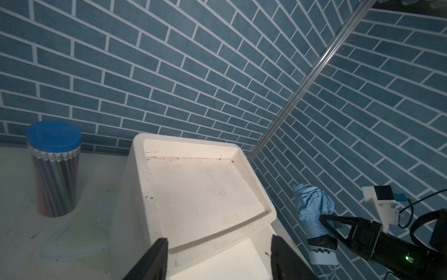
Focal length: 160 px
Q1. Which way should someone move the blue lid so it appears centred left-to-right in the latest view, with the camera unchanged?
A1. Right.

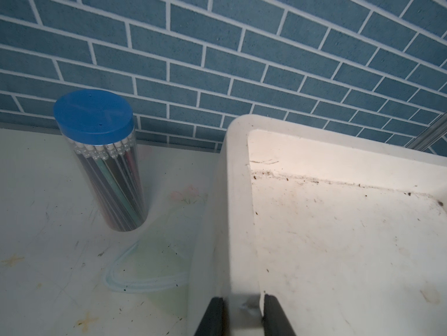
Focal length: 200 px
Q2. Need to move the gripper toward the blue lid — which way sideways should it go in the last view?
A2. Left.

